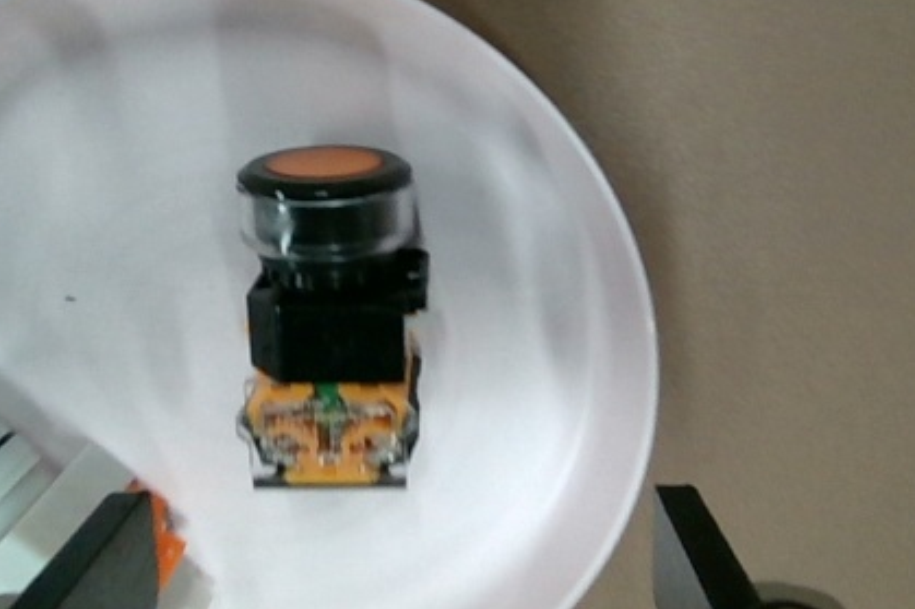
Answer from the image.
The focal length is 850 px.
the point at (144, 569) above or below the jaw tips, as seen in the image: below
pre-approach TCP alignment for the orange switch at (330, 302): left: 14 millimeters / up: 39 millimeters
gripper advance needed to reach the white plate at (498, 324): 30 millimeters
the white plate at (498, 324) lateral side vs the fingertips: right
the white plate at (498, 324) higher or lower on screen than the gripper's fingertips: higher
